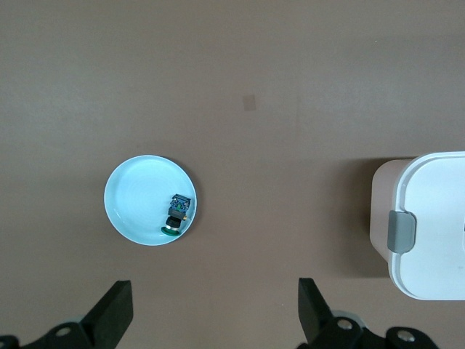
Lining the jaws up with the light blue plate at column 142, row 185 requires a translation of 6.9 in to the left and 0.5 in up.
Ignoring sideways offset, the light blue plate is ahead of the fingertips along the approach axis by 16.0 in.
